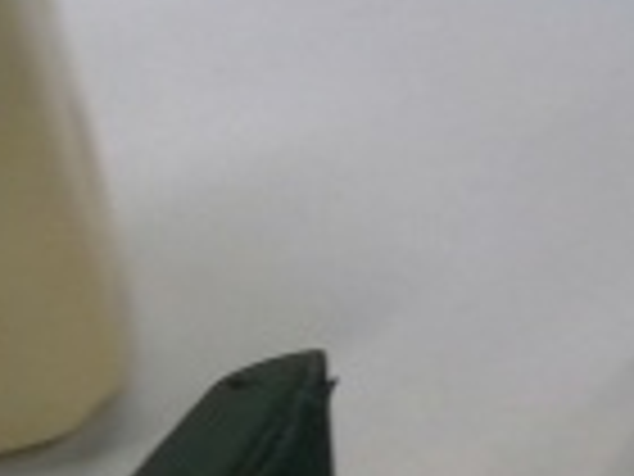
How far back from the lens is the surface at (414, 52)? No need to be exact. I'd estimate 34 centimetres.
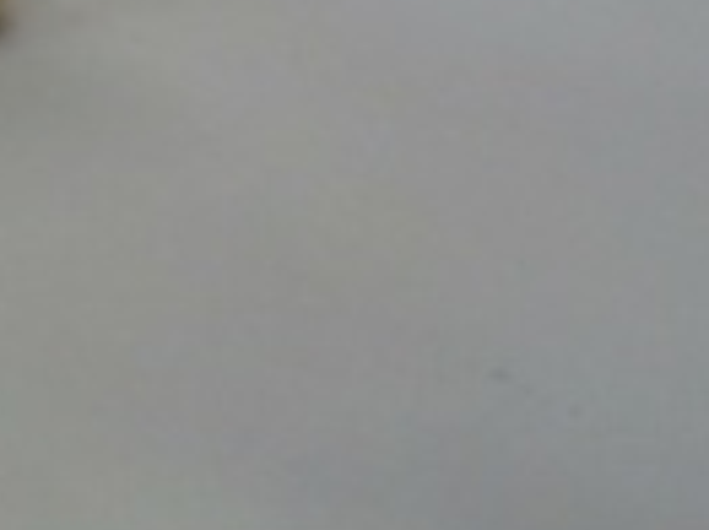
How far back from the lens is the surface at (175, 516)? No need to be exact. I'd estimate 19 centimetres.
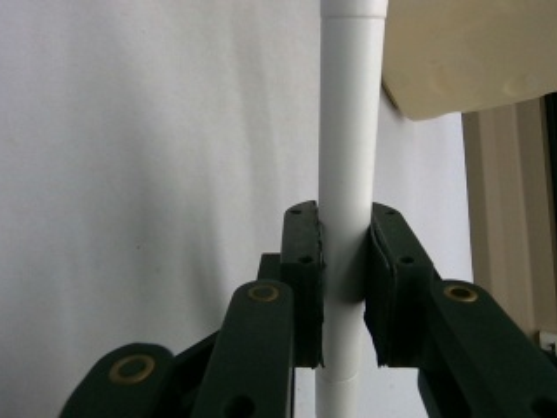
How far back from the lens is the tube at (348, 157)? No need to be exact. I'd estimate 8 centimetres.
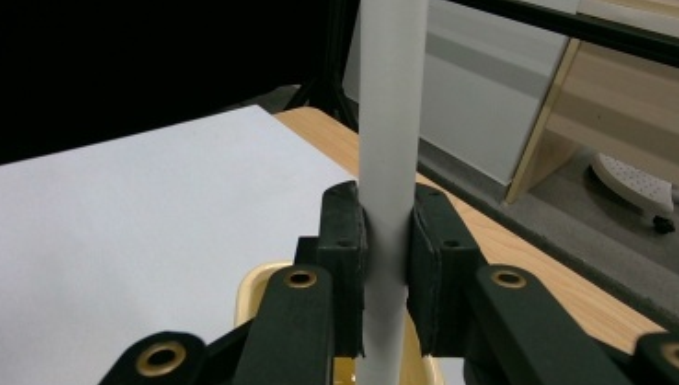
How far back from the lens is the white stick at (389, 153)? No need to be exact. I'd estimate 9 centimetres.
